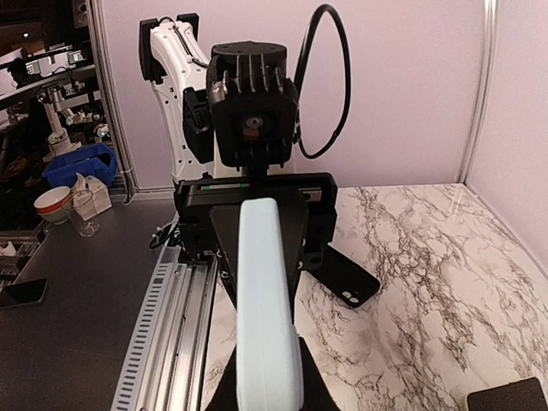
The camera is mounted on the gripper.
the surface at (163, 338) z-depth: 41cm
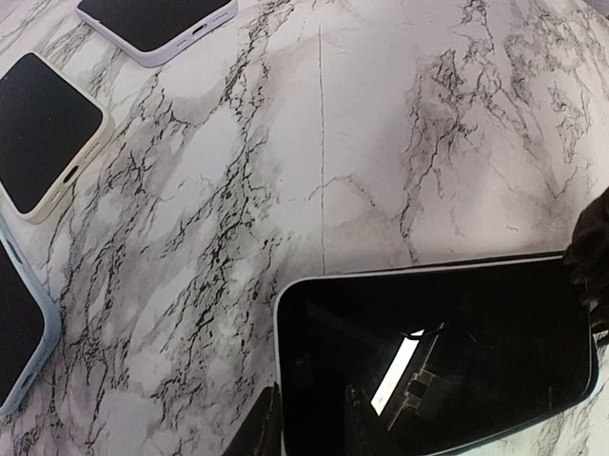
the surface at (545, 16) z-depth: 20cm
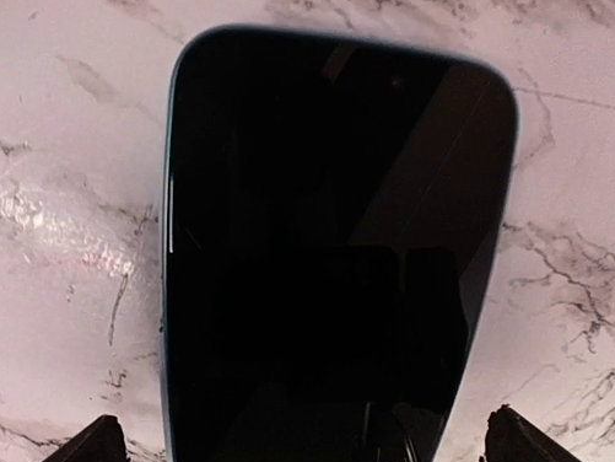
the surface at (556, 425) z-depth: 13cm
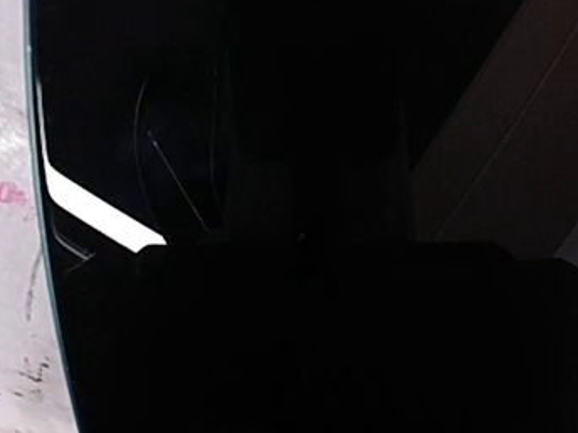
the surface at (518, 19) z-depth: 7cm
